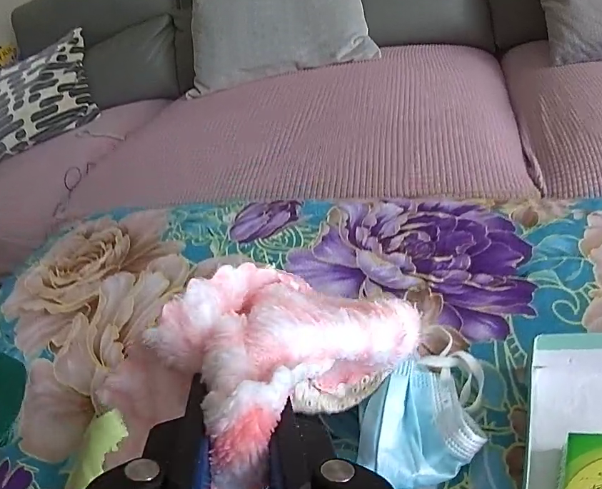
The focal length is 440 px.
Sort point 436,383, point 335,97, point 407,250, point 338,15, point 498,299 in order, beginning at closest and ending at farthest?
1. point 436,383
2. point 498,299
3. point 407,250
4. point 335,97
5. point 338,15

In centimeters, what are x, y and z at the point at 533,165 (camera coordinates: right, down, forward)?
(26.8, -9.2, 44.6)

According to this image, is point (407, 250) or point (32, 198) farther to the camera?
point (32, 198)

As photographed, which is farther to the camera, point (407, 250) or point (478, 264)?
point (407, 250)

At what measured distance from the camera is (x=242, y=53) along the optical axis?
0.788 m

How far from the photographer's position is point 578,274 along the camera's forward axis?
0.276 m

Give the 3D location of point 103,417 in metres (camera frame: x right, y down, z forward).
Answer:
(-0.116, 0.104, 0.230)

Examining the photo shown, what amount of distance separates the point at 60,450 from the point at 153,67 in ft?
3.396

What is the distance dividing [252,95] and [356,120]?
0.838ft

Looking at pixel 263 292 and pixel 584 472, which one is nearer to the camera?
pixel 263 292

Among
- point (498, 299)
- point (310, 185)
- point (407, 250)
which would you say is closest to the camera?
point (498, 299)

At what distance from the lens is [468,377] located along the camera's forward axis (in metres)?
0.246

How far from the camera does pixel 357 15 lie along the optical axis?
742 mm

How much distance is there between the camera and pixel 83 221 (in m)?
0.567

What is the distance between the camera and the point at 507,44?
2.510ft

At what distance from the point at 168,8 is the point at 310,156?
0.850 m

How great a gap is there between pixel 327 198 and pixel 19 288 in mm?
381

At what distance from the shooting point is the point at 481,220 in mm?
351

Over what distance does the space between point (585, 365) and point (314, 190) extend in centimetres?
32.2

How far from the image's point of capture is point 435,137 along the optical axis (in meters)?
0.487

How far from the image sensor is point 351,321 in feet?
0.411

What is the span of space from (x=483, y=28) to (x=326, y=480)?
36.57 inches

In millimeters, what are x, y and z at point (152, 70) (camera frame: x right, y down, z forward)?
(-382, -474, 1065)
